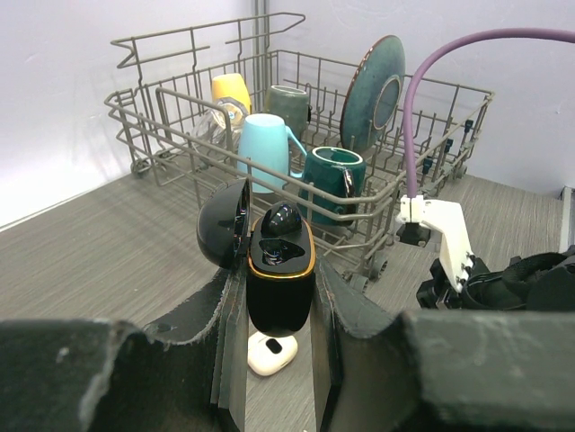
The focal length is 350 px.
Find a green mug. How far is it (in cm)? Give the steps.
Position in the image: (286, 103)
Endpoints: (269, 89), (308, 120)
Size in the image = sqrt((308 - 269)^2 + (120 - 89)^2) = 50 px
Real size ≈ 9.6 cm
Depth = focal length * real size / size in the image = 350 * 9.6 / 50 = 67.2 cm
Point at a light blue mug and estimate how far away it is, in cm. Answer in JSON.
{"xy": [264, 143], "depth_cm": 50.8}
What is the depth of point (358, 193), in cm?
46.5
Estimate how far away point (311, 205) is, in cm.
42.3
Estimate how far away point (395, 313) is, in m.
0.418
